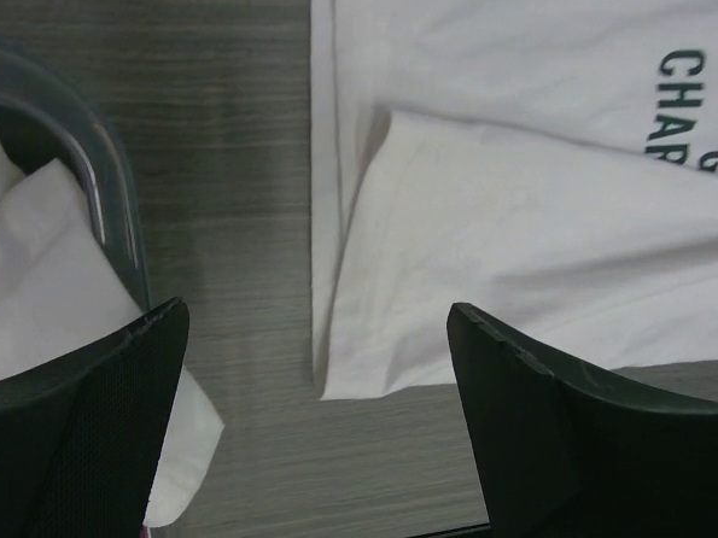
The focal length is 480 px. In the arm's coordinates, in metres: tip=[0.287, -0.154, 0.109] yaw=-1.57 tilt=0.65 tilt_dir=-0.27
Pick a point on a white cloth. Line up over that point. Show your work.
White cloth: at (35, 291)
Going straight down, the gripper lands at: (284, 240)
Offset right in the picture ≈ -0.085 m
Offset up in the picture ≈ 0.007 m (as if seen from straight overhead; perspective puts the point's pixel below the landing spot)
Picture right, in the arm's axes = (cos(yaw), sin(yaw)) = (cos(-1.57), sin(-1.57)) = (0.001, -1.000)
Picture up, in the arm's axes = (-sin(yaw), cos(yaw)) = (1.000, 0.001)
Move = offset right · picture right + offset up · picture up = -0.085 · (0.001, -1.000) + 0.007 · (1.000, 0.001) = (0.007, 0.085) m
Goal = tip + move = (0.287, -0.154) + (0.007, 0.085) = (0.294, -0.069) m
Length of the move = √(0.007² + 0.085²) = 0.085 m
Lined up before the move (within 0.02 m)? 0.085 ≥ 0.02, so no
